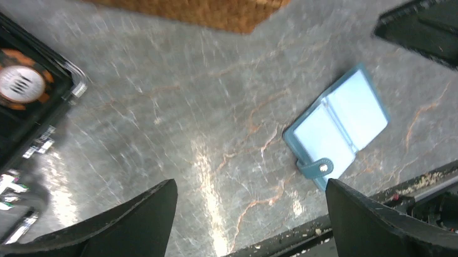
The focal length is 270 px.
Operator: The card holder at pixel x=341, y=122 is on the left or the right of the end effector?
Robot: Right.
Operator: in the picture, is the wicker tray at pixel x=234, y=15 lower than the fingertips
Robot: Nope.
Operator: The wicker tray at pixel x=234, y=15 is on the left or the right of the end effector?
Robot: Left.
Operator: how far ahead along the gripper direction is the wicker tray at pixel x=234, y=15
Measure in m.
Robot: Approximately 0.181 metres.
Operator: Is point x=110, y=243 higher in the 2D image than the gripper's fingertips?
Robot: Nope.
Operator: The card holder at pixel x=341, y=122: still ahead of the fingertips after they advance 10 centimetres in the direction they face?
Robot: Yep.
